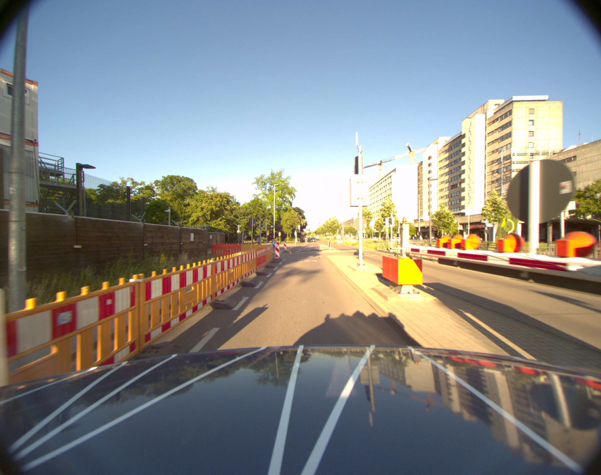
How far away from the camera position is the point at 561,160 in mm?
49284

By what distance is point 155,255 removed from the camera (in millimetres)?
9031

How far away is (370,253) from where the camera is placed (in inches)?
745

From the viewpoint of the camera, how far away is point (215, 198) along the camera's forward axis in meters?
29.2

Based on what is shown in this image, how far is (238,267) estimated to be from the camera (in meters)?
6.83

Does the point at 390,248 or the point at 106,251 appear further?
the point at 390,248

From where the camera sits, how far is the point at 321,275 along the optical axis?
9062mm

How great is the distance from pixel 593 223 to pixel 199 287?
207 feet

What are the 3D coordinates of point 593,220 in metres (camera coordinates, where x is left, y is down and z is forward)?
(-49.45, -3.21, 35.76)

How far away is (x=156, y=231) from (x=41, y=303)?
4693 mm

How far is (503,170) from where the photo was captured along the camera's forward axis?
182 feet

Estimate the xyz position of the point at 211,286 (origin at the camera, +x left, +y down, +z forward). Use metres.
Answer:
(2.07, 1.06, 4.83)

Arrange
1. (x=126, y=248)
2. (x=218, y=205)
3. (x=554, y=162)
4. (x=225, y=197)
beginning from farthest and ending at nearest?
(x=554, y=162) > (x=225, y=197) > (x=218, y=205) > (x=126, y=248)

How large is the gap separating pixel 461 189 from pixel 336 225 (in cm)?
4655

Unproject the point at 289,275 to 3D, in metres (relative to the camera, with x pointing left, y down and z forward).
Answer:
(0.55, 1.61, 9.43)

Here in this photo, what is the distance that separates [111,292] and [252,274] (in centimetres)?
426

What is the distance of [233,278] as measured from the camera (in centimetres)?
622

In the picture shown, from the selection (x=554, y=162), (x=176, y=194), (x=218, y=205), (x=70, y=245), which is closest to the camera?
(x=70, y=245)

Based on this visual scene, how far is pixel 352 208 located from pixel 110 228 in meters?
8.79

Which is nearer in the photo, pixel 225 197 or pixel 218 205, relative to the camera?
pixel 218 205

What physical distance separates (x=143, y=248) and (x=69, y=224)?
9.10 feet

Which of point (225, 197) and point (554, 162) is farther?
point (554, 162)

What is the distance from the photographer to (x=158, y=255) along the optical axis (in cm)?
890
